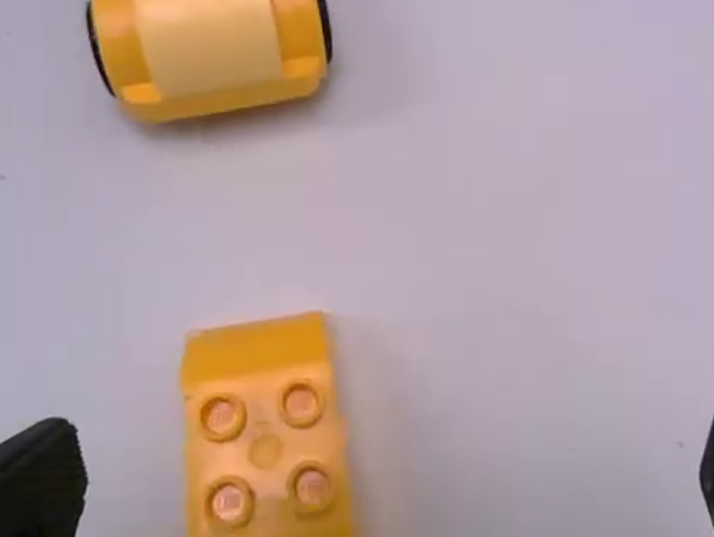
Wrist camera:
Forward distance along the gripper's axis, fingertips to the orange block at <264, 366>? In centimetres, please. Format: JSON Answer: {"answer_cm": 3.7}
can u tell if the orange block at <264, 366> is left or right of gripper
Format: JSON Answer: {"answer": "left"}
